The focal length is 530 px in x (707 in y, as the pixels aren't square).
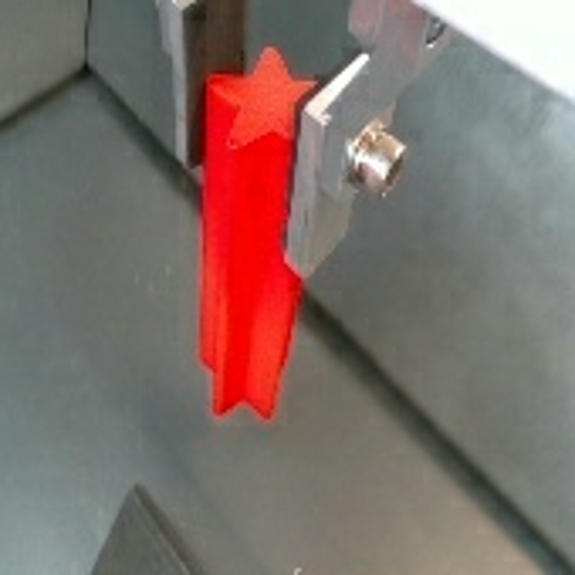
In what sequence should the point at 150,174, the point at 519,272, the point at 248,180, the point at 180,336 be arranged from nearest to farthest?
the point at 248,180, the point at 519,272, the point at 180,336, the point at 150,174

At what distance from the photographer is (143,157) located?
0.322m

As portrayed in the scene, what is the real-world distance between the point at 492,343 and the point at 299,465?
0.315ft

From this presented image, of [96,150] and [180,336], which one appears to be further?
[96,150]

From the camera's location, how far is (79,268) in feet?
0.906

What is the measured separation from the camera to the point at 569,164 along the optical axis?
0.794ft

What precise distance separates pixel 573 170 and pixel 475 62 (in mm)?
56

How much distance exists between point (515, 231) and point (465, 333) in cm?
4.0

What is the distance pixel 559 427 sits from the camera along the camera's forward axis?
239 mm

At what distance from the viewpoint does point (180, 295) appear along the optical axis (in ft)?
0.917

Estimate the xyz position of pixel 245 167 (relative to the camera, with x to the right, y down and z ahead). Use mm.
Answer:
(-11, -23, 137)

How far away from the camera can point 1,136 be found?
0.311 metres

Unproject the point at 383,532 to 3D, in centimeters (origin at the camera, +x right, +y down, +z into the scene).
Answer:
(4.2, 8.1, 23.9)

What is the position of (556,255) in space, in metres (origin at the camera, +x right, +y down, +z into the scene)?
(0.115, -0.010, 0.242)

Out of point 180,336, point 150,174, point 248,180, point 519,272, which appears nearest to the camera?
point 248,180

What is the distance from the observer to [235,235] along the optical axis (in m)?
0.148

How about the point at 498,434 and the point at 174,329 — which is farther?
the point at 174,329

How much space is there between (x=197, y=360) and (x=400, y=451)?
0.103m

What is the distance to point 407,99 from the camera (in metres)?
0.266

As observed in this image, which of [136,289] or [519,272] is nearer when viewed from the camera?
[519,272]

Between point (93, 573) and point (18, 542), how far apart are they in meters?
0.038

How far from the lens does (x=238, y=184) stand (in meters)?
0.139

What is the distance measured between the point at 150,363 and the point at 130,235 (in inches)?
2.57
